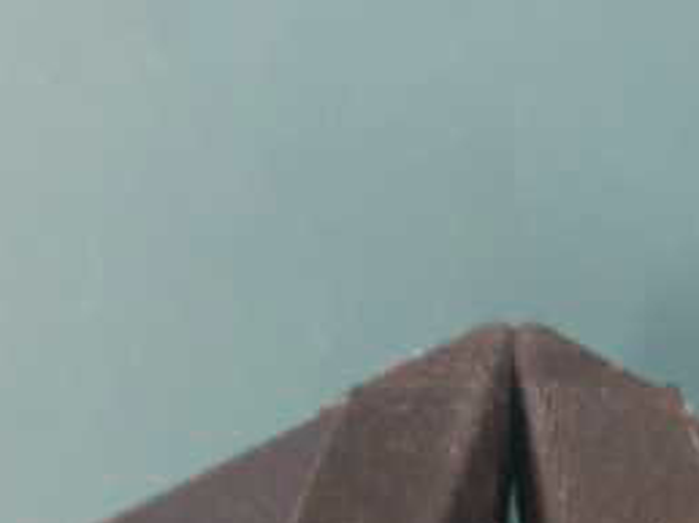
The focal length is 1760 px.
What is the depth value of pixel (79, 456)?
Answer: 17.6 centimeters
How far does the camera sit from pixel (115, 437)?
Answer: 17.6 centimeters
does pixel (386, 107) exceed 40 centimeters in distance from the camera
(yes/no)
Answer: no
What is the depth value of pixel (125, 296)?
Answer: 17.9 centimeters
Distance between pixel (125, 296) and pixel (386, 107) please
Answer: 3.2 centimeters
Kindly provide the distance between pixel (220, 74) and pixel (115, 437).
Answer: 3.8 centimeters
Depth estimate for pixel (597, 139), please.
Answer: 17.7 centimeters
